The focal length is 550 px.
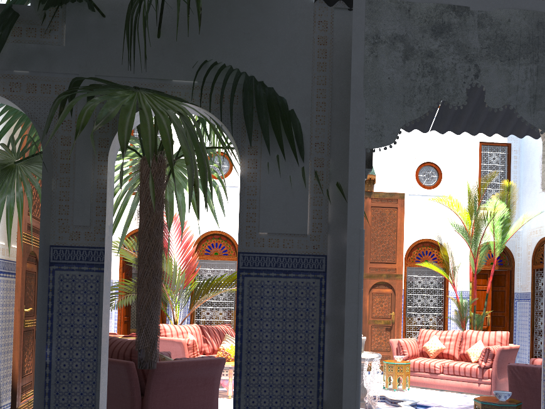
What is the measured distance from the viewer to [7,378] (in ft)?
13.0

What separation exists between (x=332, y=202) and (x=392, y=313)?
16.0ft

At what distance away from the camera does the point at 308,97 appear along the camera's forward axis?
3052 millimetres

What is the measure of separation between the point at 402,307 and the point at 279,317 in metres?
5.06

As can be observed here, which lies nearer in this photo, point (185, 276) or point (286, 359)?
point (286, 359)

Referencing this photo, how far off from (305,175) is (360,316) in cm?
82

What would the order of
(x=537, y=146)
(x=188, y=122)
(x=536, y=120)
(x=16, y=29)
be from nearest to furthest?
(x=188, y=122), (x=536, y=120), (x=16, y=29), (x=537, y=146)

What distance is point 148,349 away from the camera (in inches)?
123

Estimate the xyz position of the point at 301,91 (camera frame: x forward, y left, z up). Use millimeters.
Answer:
(3055, -154, 589)

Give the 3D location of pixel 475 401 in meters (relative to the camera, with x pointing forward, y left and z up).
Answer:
(3.55, -1.38, -1.32)

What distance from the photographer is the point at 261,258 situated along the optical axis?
2.89 m

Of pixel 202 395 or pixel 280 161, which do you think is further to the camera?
pixel 202 395

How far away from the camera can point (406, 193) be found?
7798mm

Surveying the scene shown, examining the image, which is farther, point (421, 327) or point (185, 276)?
point (421, 327)

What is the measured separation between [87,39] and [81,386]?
1784 millimetres

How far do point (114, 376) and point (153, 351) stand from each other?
0.46 m

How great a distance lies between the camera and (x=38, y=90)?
2.98 meters

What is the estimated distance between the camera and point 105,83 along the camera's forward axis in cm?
281

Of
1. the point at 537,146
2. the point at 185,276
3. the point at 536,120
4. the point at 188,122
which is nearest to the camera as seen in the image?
the point at 188,122

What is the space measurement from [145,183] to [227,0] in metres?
1.08

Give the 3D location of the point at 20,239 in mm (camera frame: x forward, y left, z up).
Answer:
(4010, 1818, -254)

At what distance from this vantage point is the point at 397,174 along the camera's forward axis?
7.84m

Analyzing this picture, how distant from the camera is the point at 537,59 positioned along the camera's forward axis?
2.85m
